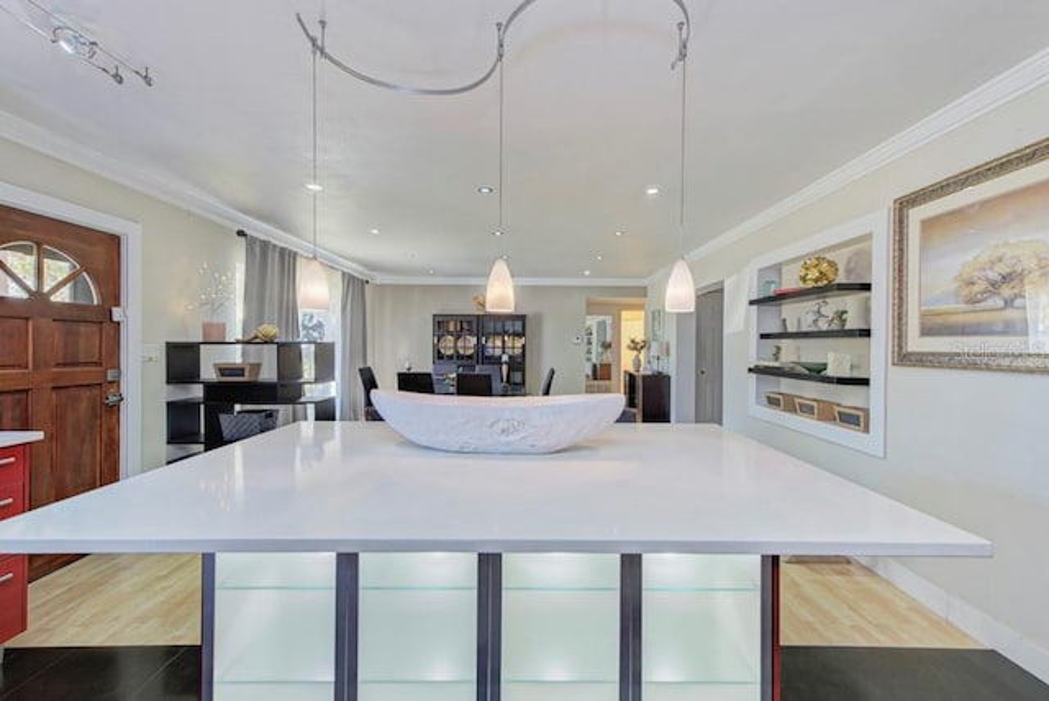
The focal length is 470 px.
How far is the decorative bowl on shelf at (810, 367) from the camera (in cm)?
317.2
